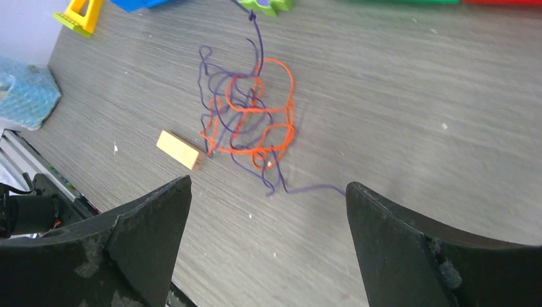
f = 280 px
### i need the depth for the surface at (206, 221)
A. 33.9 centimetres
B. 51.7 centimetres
A

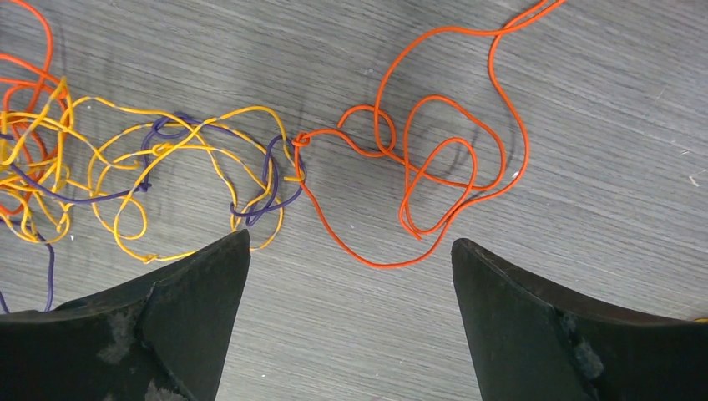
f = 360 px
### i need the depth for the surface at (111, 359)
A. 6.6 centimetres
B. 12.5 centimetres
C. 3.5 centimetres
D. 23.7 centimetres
A

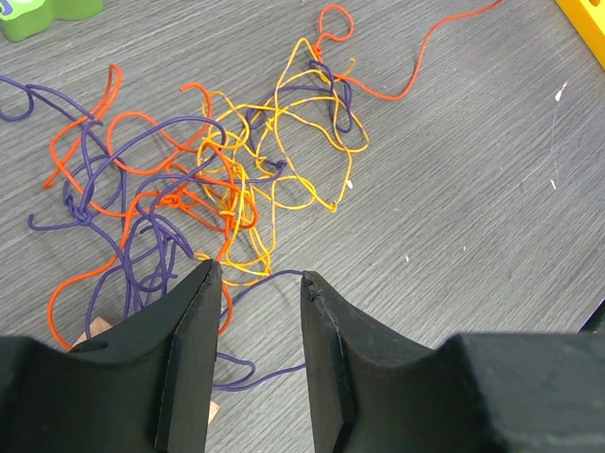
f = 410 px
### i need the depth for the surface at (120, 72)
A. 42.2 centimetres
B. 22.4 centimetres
B

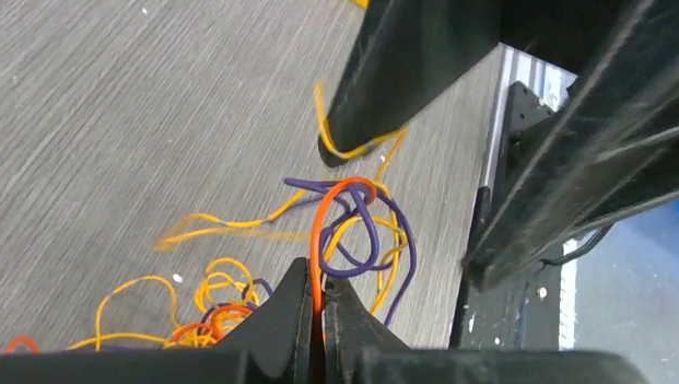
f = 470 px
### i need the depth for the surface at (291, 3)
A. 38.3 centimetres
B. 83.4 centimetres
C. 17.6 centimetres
A

